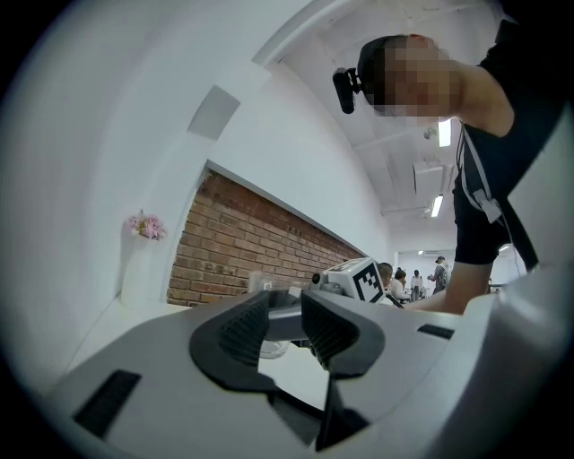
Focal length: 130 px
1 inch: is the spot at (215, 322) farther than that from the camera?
Yes
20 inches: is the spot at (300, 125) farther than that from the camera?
Yes
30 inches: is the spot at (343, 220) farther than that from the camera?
Yes
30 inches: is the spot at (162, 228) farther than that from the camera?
No
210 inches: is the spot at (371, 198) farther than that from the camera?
No
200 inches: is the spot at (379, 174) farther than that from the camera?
No
